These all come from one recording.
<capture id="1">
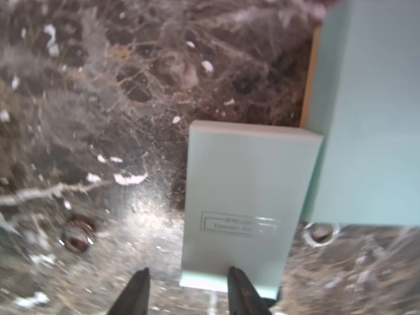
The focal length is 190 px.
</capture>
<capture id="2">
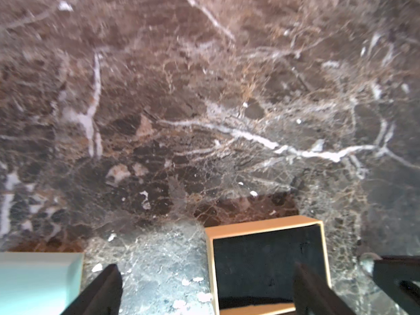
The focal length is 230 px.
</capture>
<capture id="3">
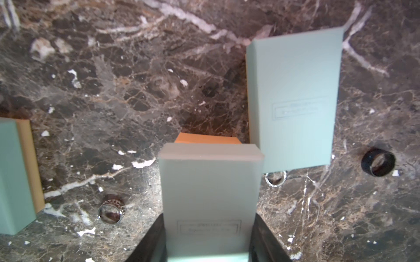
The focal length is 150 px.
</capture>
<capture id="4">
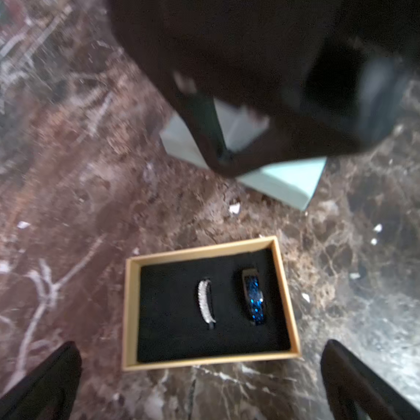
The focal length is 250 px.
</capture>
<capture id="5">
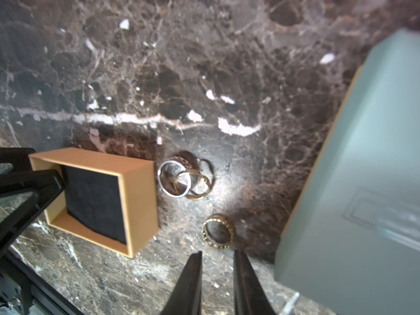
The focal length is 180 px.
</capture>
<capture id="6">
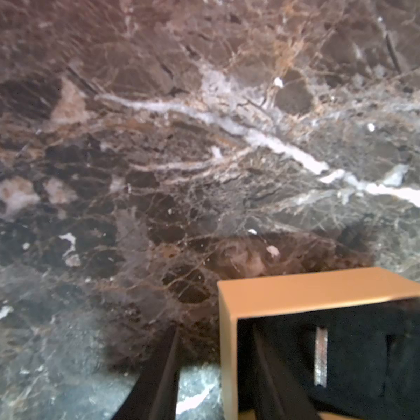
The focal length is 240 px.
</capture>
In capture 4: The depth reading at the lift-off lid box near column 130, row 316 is five inches.
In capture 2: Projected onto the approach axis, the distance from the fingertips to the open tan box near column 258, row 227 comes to two inches.
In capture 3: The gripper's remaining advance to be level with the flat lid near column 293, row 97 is one inch.
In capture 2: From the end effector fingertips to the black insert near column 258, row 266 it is three inches.
